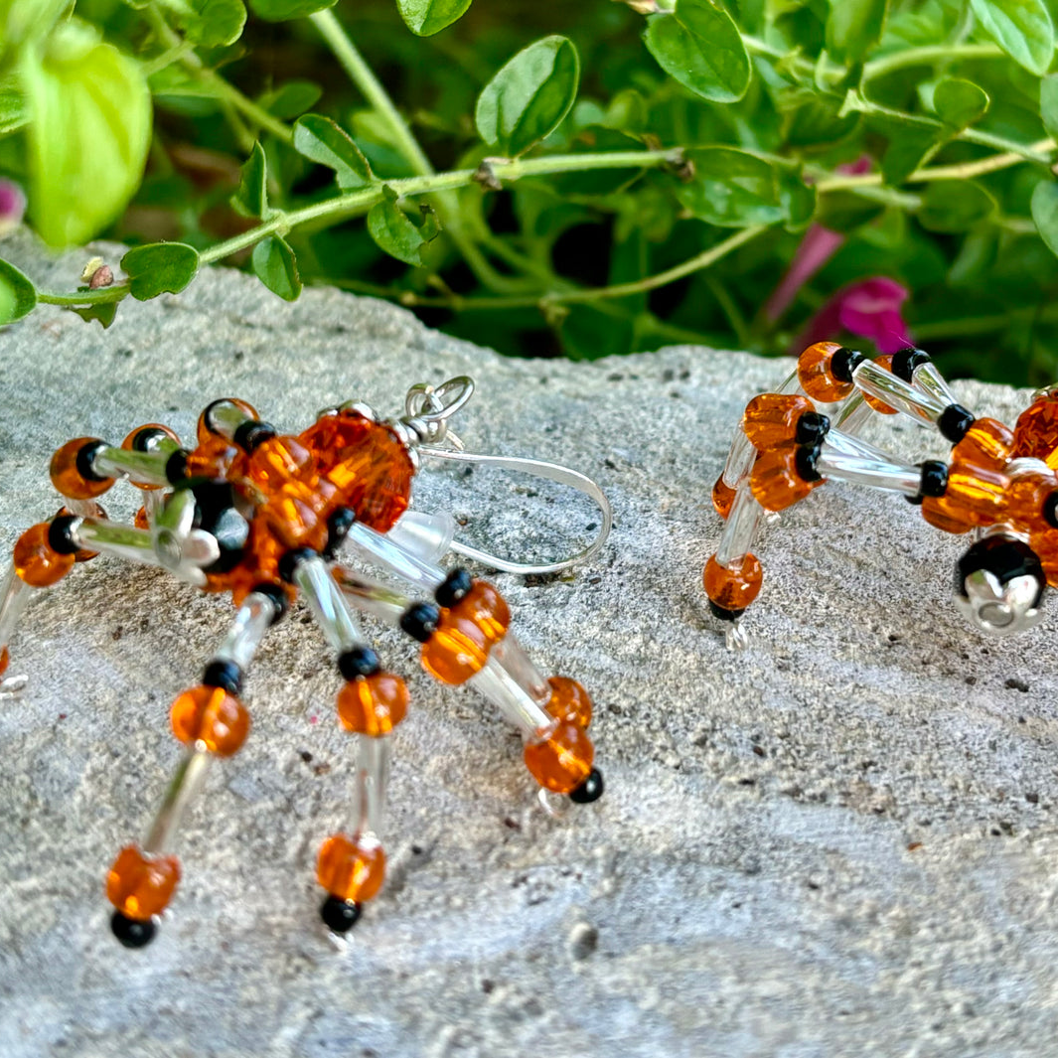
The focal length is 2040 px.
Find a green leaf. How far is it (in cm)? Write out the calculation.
Pixel: (83, 135)
Edges: (75, 244), (92, 32)
Size in pixels = √((92 − 75)² + (244 − 32)²) = 213 px
Real size ≈ 1.0 cm
Distance = focal length × real size / size in pixels = 2040 × 1.0 / 213 = 9.6 cm
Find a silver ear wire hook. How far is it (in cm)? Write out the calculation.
Pixel: (452, 450)
Edges: (406, 395), (593, 555)
Size in pixels = √((593 − 406)² + (555 − 395)²) = 246 px
Real size ≈ 1.6 cm
Distance = focal length × real size / size in pixels = 2040 × 1.6 / 246 = 13.3 cm
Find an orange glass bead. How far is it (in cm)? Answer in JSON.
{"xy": [364, 465], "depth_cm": 12.3}
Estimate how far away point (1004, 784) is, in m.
0.125
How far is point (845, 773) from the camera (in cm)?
12.5
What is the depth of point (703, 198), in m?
0.144
